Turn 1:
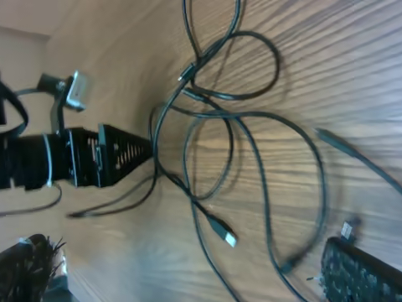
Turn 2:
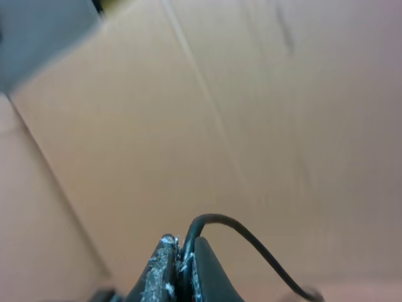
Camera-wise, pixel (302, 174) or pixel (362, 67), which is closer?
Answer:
Pixel (362, 67).
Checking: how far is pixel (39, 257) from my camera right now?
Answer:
89.7 centimetres.
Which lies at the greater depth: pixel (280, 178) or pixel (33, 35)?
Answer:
Pixel (33, 35).
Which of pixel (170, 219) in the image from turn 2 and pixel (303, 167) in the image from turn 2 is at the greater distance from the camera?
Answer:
Pixel (170, 219) in the image from turn 2.
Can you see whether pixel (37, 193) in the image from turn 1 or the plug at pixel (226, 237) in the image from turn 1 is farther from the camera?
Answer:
Pixel (37, 193) in the image from turn 1.
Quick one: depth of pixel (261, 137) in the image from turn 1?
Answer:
28.0 centimetres.
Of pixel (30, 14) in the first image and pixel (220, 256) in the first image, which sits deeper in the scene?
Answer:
Pixel (30, 14) in the first image.
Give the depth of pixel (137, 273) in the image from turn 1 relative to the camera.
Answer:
49.7 centimetres.
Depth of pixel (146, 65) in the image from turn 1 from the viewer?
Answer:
42.7 centimetres.
